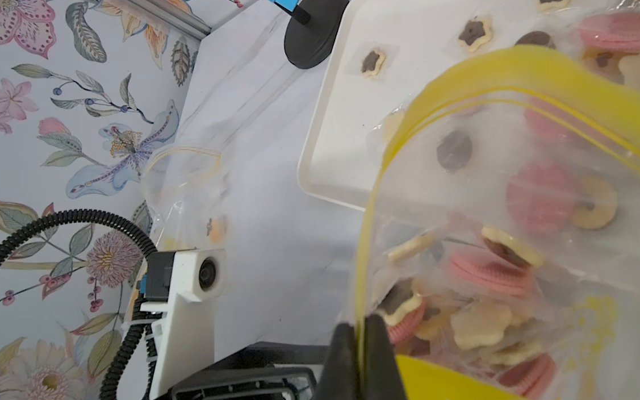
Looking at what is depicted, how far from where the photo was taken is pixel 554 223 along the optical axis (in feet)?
0.682

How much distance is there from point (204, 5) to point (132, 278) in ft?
1.627

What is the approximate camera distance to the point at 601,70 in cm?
21.6

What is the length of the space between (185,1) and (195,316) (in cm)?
66.6

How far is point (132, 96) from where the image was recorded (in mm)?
744

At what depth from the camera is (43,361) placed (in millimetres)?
663

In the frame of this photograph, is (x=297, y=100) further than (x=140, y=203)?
No

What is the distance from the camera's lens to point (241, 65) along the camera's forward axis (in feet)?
2.049

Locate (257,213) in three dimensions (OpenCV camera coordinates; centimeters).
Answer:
(-7.6, 1.2, 48.7)

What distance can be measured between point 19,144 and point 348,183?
56.5 cm

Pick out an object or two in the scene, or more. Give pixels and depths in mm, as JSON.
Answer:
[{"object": "cookies", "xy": [489, 272], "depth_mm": 215}]

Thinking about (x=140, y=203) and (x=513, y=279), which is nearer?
(x=513, y=279)

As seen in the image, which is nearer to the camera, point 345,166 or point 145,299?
point 145,299

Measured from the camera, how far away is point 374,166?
357mm

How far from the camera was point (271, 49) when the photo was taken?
567mm

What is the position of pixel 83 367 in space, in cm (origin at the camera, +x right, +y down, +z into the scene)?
(-37.6, 24.2, 69.7)

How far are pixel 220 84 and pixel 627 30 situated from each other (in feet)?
1.925

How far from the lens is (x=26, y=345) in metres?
0.650
